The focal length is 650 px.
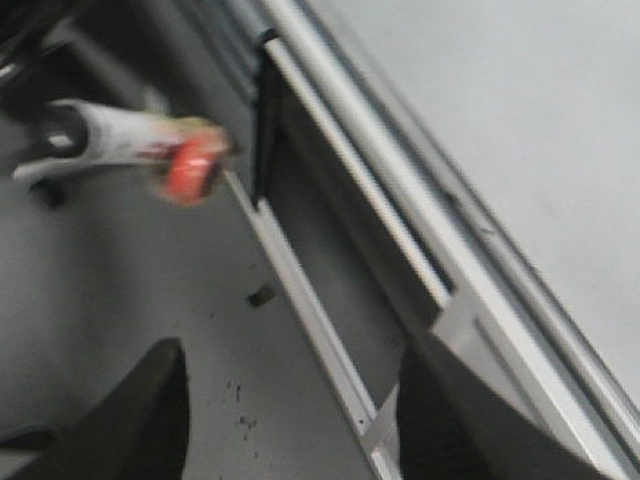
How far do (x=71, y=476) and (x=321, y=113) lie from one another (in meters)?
0.49

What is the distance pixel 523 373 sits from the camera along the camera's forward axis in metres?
0.38

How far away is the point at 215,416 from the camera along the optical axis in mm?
1059

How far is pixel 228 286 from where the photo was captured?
120.2 cm

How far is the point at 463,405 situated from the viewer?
87mm

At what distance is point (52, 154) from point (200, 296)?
1.04 metres

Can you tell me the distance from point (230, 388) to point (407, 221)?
0.70 m

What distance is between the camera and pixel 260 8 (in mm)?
589

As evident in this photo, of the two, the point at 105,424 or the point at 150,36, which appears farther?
the point at 150,36

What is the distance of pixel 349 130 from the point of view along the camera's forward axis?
0.52 m

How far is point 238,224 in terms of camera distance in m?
1.28

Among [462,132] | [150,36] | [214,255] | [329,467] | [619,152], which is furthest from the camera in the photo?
[214,255]

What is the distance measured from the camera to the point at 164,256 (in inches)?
48.31

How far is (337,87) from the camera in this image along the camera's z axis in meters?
0.48

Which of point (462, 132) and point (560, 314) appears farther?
point (462, 132)

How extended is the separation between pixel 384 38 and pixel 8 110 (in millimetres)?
250

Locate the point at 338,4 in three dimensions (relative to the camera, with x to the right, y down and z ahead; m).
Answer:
(0.013, -0.161, 0.442)

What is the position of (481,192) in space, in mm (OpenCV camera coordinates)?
(89, -27, 366)

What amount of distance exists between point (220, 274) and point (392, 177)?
808 mm

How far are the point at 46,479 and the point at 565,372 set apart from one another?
34.5cm

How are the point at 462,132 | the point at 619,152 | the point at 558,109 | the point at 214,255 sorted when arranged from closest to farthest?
the point at 619,152, the point at 558,109, the point at 462,132, the point at 214,255

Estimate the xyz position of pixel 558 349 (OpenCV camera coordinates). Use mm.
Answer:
(126, 57, 357)
